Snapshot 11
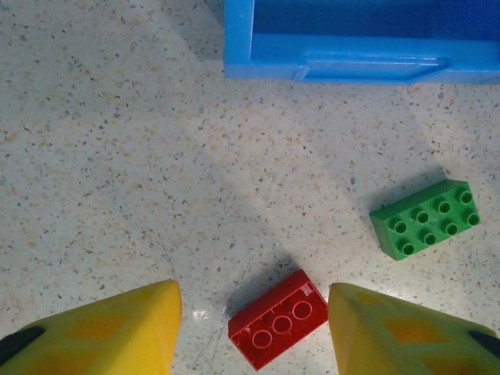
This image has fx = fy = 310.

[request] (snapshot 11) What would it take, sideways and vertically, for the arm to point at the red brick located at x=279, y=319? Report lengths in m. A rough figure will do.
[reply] right 0.02 and down 0.09
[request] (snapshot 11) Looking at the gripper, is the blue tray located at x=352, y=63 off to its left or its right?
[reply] right
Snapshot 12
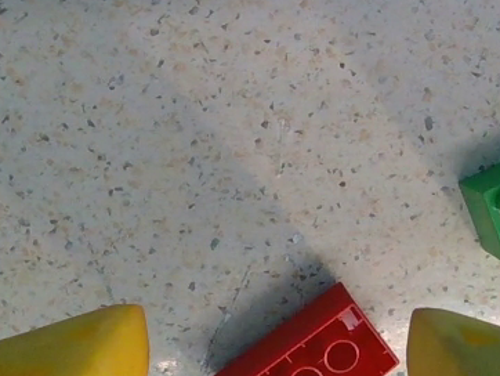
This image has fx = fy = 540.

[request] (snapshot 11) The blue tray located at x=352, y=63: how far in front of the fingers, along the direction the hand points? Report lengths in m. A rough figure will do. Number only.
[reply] 0.09
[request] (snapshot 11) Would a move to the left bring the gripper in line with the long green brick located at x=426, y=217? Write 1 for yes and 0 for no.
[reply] 0
